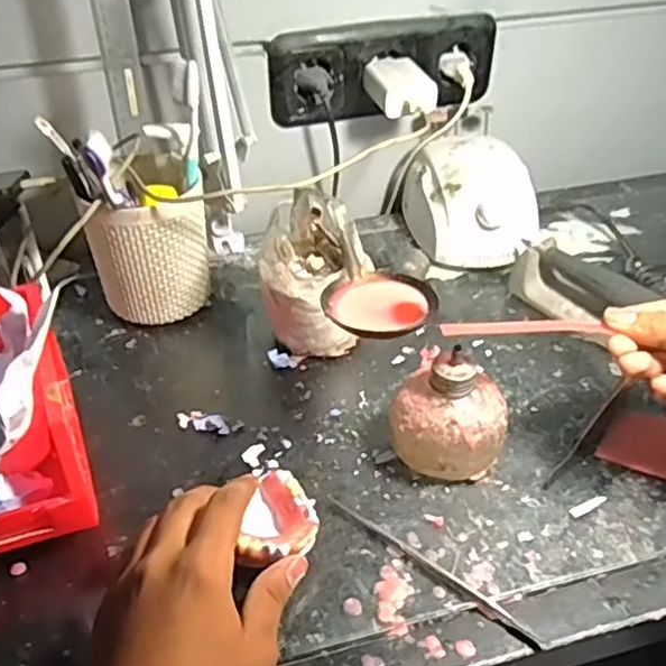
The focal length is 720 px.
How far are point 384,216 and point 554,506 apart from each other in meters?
0.390

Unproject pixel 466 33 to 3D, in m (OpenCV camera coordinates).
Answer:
(0.124, -0.271, 0.701)

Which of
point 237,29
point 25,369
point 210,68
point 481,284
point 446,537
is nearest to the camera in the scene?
point 25,369

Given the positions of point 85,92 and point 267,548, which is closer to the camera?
point 267,548

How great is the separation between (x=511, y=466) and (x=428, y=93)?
347 millimetres

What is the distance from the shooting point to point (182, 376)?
21.69 inches

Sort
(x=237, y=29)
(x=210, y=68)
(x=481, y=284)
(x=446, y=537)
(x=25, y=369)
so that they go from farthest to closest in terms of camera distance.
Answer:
(x=237, y=29), (x=481, y=284), (x=210, y=68), (x=446, y=537), (x=25, y=369)

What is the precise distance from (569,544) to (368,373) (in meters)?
0.199

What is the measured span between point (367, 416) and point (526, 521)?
0.136 meters

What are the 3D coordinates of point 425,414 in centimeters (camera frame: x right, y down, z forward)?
(5.8, 5.3, 44.8)

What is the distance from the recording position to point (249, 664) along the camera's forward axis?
0.328 metres

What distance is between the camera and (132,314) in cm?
59.3

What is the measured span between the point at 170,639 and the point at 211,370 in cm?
26.7

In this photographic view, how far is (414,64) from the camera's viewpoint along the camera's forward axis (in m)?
0.687

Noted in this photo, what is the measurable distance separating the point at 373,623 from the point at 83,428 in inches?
9.90

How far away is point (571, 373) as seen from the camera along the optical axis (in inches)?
21.72

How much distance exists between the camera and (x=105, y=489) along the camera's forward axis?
0.459 meters

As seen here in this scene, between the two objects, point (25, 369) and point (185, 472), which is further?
point (185, 472)

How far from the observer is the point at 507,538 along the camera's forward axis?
1.402 feet

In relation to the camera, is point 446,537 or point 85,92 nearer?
point 446,537

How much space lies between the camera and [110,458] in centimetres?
48.1

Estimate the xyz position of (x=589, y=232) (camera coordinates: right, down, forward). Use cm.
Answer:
(25.1, -9.4, 71.9)

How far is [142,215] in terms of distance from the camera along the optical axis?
1.757 ft
